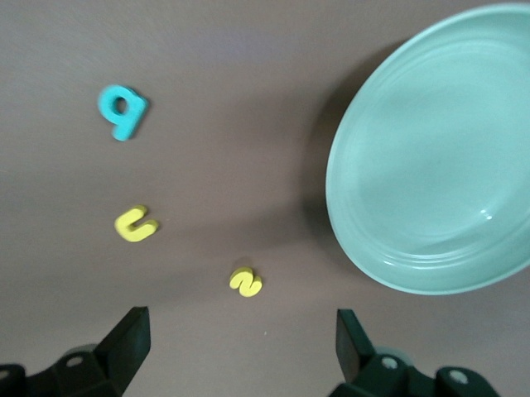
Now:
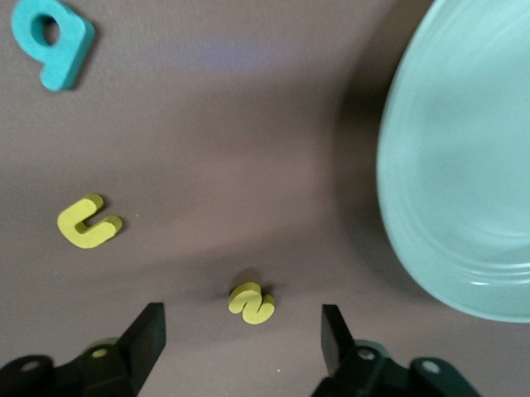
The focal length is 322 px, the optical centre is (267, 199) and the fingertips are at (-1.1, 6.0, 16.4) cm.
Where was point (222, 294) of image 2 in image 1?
[225, 275]
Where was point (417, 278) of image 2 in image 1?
[358, 264]
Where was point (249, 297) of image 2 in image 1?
[244, 277]
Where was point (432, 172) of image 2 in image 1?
[369, 192]
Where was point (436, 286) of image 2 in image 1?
[371, 269]
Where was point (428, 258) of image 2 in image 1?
[367, 250]
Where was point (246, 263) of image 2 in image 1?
[242, 252]
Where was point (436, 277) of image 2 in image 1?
[371, 263]
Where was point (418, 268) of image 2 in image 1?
[359, 257]
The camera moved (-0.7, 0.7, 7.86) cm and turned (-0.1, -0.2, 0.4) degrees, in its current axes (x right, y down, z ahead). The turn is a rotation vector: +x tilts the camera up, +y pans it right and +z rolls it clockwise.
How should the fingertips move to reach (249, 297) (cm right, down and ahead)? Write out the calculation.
In image 1: (244, 277)
Lens distortion: small, but the parallax is too slight for a reliable depth
Depth ≈ 17.9 cm
Right of the camera = (x - centre x) × depth / focal length = (249 - 267) × 17.9 / 322 = -1.0 cm
Down from the camera = (y - centre y) × depth / focal length = (297 - 199) × 17.9 / 322 = 5.4 cm
Offset = (right, down, depth) - fingertips = (-1.0, 5.4, 17.9) - (-1.1, 6.0, 16.4) = (0.1, -0.6, 1.5) cm
Would closing now pinch that exact spot? no
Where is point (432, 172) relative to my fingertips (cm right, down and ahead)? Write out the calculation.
In image 1: (369, 192)
Lens distortion: small
Without the rotation = (369, 192) rotated by (0.1, 0.2, -0.4) degrees = (370, 191)
Shift in x = 370 - 432 = -62 px
Pixels from centre = 370 - 267 = 103 px
Depth = (focal length × move right - pixels from centre × move ahead) / shift = (322 × (-0.7) - 103 × 7.86) / (-62) = (-225.4 - 809.58) / (-62) = -1034.98 / (-62) = 16.7 cm
Right of the camera = (x - centre x) × depth / focal length = (432 - 267) × 16.7 / 322 = 8.6 cm
Down from the camera = (y - centre y) × depth / focal length = (172 - 199) × 16.7 / 322 = -1.4 cm
Offset = (right, down, depth) - fingertips = (8.6, -1.4, 16.7) - (-1.1, 6.0, 16.4) = (9.7, -7.4, 0.3) cm
Would closing now pinch that exact spot? no
